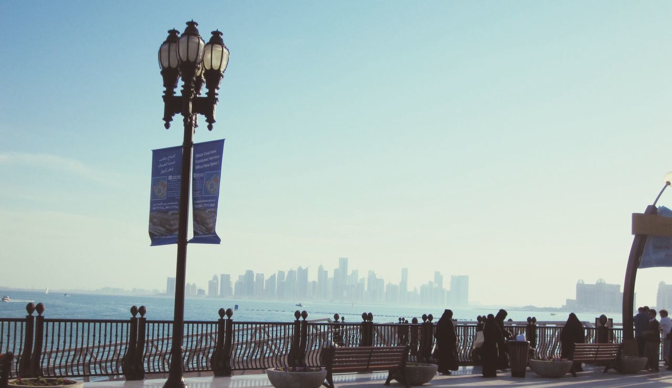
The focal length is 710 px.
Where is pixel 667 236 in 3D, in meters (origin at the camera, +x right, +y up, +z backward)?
(9.69, -1.25, -20.77)

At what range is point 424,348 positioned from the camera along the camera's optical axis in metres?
17.2

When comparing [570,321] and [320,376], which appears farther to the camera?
[570,321]

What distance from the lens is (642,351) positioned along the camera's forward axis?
1973 centimetres

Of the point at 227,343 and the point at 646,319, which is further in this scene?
the point at 646,319

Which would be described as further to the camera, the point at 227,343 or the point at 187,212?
the point at 227,343

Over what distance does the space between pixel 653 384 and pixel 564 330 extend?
8.75 feet

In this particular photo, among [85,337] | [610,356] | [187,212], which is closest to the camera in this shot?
[187,212]

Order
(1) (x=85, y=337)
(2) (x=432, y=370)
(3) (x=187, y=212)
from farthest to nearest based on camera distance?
(1) (x=85, y=337)
(2) (x=432, y=370)
(3) (x=187, y=212)

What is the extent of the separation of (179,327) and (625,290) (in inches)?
578

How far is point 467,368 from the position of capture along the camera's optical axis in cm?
1758

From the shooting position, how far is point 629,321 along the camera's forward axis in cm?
1975

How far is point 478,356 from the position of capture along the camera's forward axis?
17.8 metres

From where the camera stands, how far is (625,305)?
20094 millimetres

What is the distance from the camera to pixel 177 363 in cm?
1014

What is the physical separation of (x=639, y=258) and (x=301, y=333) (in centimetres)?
1065

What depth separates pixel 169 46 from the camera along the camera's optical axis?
10438mm

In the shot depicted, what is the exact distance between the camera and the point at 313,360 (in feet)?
54.2

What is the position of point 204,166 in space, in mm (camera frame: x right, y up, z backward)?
(-1968, 405, -10617)

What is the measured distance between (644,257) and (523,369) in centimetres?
758

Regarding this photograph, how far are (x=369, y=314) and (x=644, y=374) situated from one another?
304 inches

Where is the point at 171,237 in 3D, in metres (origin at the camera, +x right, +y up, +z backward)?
(-2.44, -0.65, -10.54)

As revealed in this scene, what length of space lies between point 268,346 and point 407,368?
3.88 m
